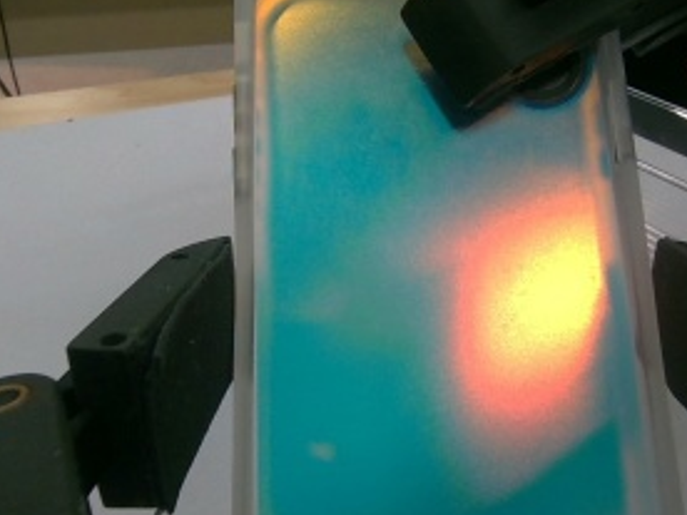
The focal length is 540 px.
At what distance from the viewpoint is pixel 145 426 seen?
68mm

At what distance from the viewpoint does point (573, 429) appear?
8.0cm

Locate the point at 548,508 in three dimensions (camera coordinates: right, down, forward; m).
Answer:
(0.031, 0.038, 0.078)

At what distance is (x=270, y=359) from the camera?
0.086 m

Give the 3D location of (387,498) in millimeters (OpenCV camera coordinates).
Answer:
(7, 36, 80)

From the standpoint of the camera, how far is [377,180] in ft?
0.300

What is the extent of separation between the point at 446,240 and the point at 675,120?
0.284 meters

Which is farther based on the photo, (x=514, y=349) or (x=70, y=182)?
(x=70, y=182)

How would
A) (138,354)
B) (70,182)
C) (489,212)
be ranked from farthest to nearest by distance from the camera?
(70,182)
(489,212)
(138,354)

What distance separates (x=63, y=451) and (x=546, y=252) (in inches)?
2.77

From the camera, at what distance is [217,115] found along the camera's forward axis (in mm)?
397

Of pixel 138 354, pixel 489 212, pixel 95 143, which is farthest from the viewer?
pixel 95 143

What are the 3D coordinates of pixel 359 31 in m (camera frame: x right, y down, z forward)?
(0.003, -0.040, 0.097)

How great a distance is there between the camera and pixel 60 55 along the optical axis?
132.2 centimetres

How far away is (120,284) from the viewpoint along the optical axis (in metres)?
0.249

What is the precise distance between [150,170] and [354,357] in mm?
277

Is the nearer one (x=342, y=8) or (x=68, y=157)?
(x=342, y=8)

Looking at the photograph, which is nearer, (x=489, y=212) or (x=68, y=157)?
(x=489, y=212)

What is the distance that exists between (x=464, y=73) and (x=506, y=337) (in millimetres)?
48

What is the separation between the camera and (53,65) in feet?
4.340

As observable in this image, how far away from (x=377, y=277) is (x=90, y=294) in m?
0.192

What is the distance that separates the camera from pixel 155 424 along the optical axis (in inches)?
2.70
